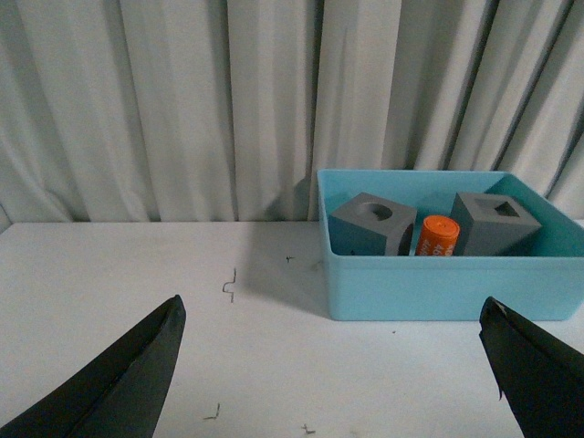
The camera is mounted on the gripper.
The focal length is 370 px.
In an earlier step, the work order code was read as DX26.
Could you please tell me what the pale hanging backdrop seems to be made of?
Fabric, like a curtain
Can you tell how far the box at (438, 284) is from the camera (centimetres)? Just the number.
40.5
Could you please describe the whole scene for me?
A teal open container sits toward the right on a pale tabletop, holding two grey blocks with round recesses and an orange cylinder between them. A light pleated curtain hangs behind the table, and a few small dark marks or bits are on the surface. Two dark, pointed gripper fingers reach in from the lower left and lower right.
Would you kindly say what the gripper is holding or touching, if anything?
The gripper does not appear to be holding or touching anything.
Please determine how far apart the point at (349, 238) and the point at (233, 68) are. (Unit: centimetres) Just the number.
27.3
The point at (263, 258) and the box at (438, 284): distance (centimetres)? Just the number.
25.0
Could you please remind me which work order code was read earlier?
DX26
